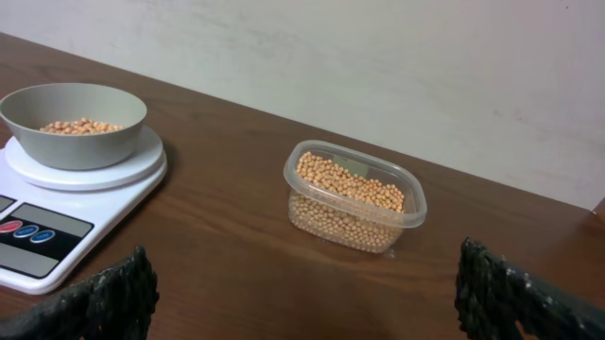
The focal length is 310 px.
what is distance of the bowl at 43,104 to the camera
Answer: ~31.5 cm
tcp to the white digital scale at 63,207 along the approach axis, how far
Answer: ~15.8 cm
In this wrist-cam shot, is the bowl at 43,104 on the left or the right side of the fingers?
Answer: Left
how far sideways is the white digital scale at 63,207 from the tool tip
Answer: 21.0 cm left
